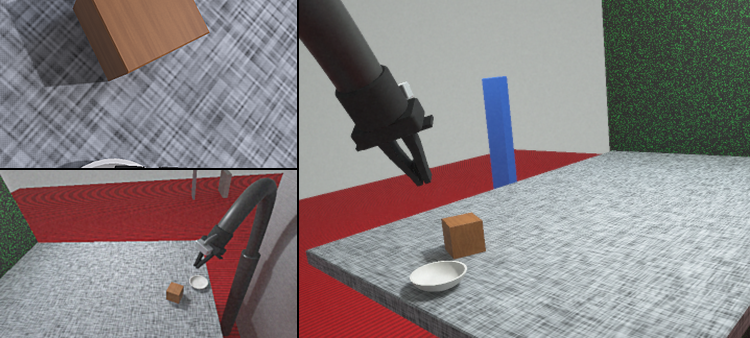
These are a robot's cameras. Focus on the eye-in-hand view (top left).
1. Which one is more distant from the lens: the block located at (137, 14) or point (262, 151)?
point (262, 151)
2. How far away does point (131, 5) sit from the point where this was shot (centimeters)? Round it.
22 cm
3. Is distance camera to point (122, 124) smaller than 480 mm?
yep
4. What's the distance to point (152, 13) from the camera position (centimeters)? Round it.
22 cm
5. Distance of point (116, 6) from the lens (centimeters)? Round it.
21 cm
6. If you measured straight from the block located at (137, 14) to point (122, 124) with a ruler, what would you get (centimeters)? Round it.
9 cm
